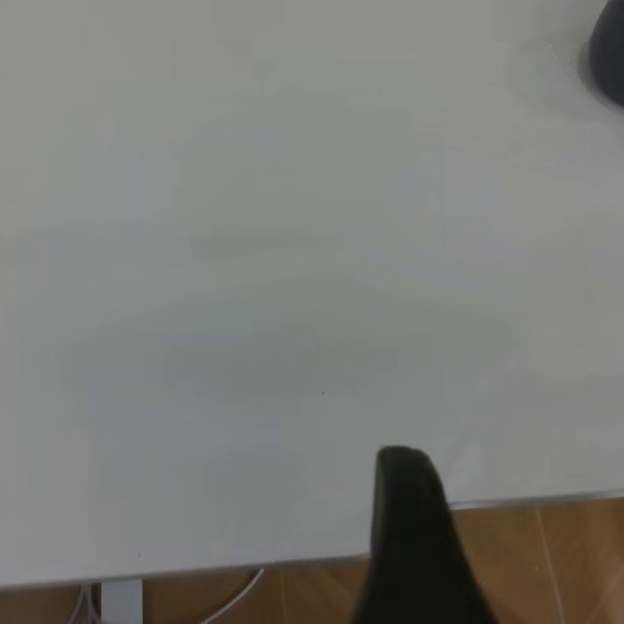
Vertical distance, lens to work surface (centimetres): 44.9
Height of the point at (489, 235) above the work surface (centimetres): 0.0
